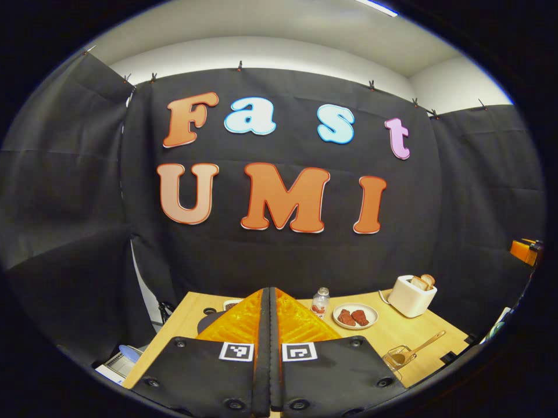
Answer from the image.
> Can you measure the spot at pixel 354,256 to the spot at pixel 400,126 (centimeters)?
85.6 centimeters
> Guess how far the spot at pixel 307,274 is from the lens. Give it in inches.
Roughly 32.2 inches from the viewpoint.
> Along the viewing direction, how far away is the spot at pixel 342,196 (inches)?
The depth is 31.2 inches.
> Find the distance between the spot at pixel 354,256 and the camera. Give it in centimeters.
The spot at pixel 354,256 sits about 82.6 centimeters away.
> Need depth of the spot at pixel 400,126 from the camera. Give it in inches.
Approximately 30.9 inches.
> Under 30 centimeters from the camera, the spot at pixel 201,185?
no
